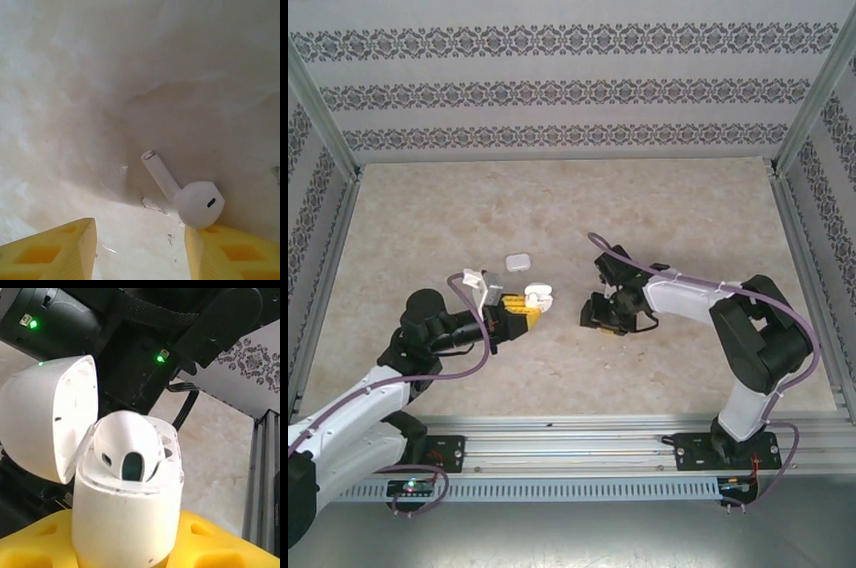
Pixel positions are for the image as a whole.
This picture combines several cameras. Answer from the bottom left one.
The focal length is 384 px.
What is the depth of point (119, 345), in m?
0.25
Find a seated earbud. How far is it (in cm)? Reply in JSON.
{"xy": [127, 447], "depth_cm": 6.7}
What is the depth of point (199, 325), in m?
0.21
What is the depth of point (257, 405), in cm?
75.7
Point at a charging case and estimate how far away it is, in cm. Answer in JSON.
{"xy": [125, 521], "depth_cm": 6.4}
